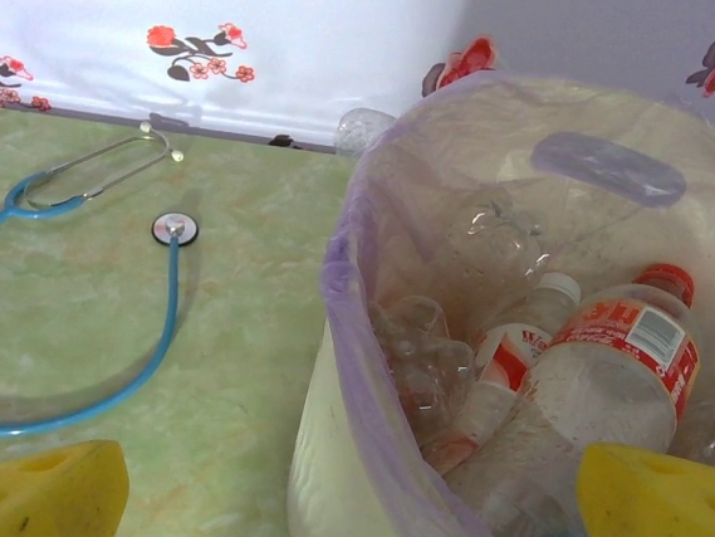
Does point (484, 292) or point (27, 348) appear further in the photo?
point (27, 348)

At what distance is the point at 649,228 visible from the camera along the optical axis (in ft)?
0.981

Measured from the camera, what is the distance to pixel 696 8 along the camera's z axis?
1.811 feet

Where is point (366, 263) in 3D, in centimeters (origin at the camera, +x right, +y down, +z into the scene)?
(0.3, -0.2, 17.0)

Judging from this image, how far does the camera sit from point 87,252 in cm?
46.5

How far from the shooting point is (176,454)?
37.6cm

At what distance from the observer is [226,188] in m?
0.559

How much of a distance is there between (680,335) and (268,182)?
45.3cm

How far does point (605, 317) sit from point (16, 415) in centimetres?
40.8

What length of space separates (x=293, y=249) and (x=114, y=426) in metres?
0.242

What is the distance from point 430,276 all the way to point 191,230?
1.045 feet

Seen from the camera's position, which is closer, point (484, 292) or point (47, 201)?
point (484, 292)

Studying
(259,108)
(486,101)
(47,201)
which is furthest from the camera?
(259,108)

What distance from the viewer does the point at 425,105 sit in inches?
8.00

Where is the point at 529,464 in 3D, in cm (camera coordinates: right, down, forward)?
(6.0, 6.9, 17.2)

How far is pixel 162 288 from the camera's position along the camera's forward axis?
461 millimetres

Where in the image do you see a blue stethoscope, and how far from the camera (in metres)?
[73, 415], 0.369 metres

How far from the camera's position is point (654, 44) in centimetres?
58.0
